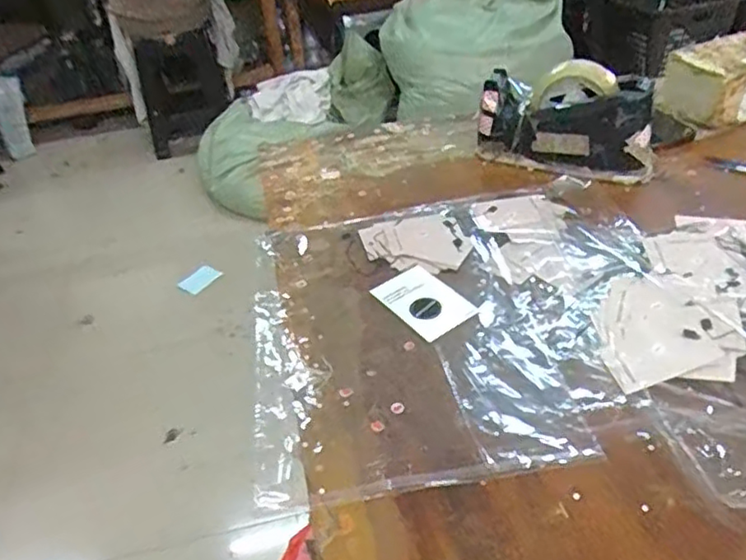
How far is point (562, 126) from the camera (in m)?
0.723
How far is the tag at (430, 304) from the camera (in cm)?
60.1
